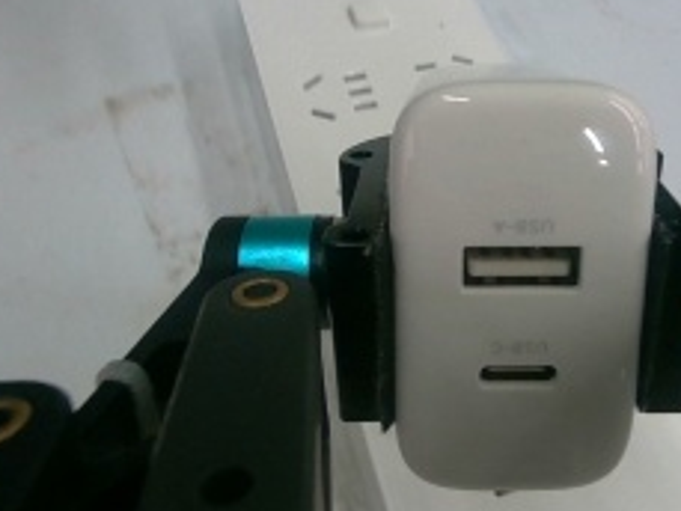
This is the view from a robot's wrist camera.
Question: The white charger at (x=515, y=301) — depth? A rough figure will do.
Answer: It's roughly 9 cm from the lens.

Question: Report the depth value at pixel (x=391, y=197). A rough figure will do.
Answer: 9 cm or so.

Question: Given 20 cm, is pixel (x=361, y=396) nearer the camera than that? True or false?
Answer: true

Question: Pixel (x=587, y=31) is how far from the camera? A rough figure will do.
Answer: I'd say 27 cm.

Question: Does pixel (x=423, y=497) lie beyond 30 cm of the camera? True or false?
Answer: false

